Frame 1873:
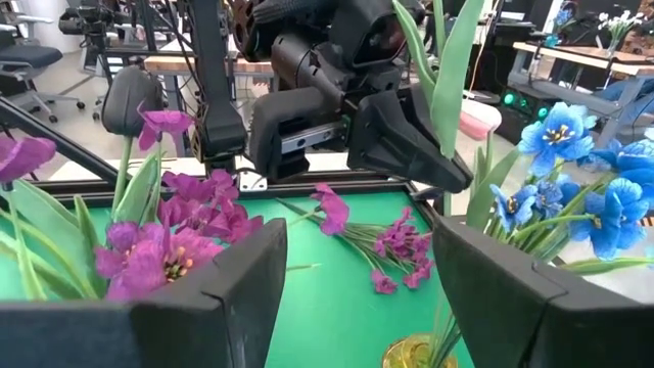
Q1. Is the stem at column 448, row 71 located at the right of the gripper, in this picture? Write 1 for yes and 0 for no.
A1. 1

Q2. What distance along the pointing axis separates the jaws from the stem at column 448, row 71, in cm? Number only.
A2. 9.7

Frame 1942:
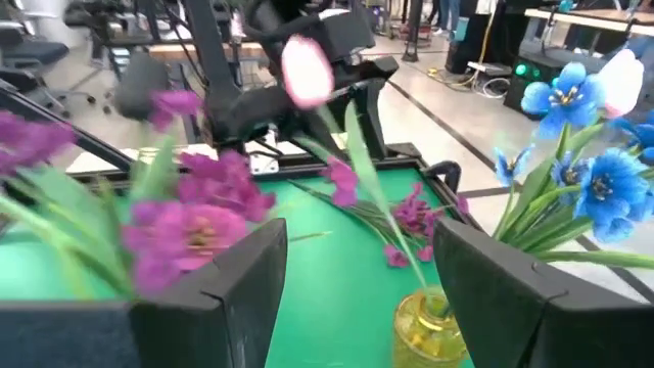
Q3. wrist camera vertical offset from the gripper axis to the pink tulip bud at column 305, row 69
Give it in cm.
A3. 4.7 up

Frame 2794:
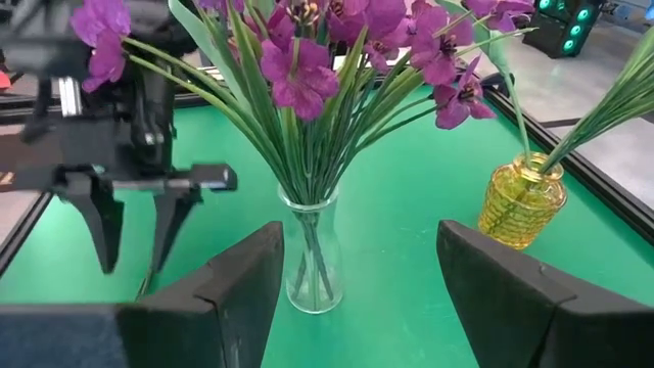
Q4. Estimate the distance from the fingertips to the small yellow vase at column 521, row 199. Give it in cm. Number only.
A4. 28.7

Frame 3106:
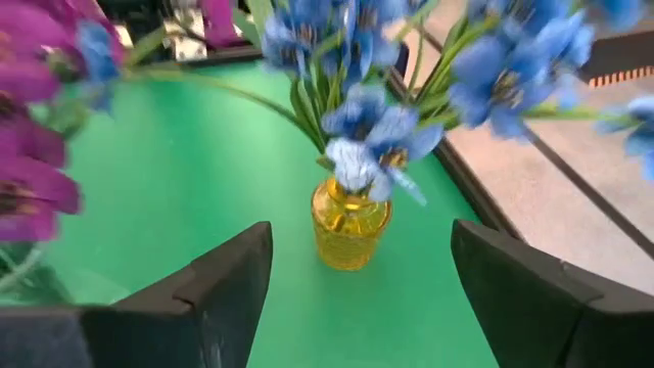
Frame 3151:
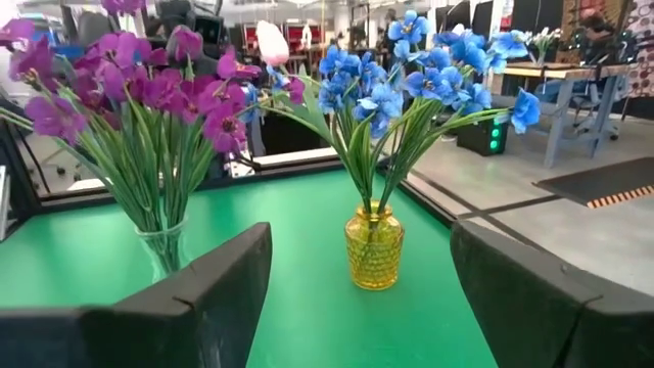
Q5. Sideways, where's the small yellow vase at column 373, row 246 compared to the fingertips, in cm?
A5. 4.5 to the right

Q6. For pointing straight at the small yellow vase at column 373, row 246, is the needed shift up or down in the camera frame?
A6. down

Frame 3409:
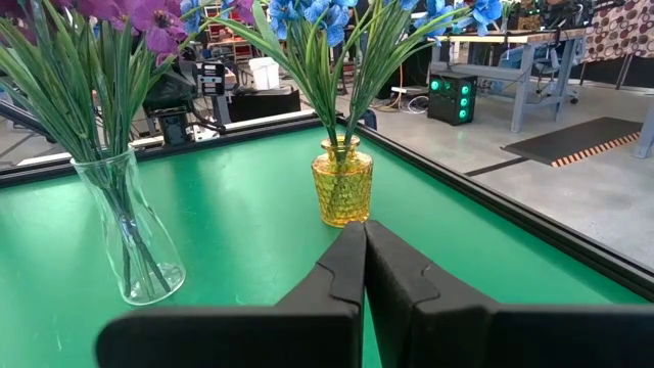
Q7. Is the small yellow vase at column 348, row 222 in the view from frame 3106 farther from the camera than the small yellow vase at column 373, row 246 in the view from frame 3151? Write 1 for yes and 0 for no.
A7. 0

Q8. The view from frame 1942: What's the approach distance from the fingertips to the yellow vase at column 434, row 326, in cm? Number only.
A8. 12.3

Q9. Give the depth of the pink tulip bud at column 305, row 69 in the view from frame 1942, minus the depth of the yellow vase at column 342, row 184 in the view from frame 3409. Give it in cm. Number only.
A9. -14.2

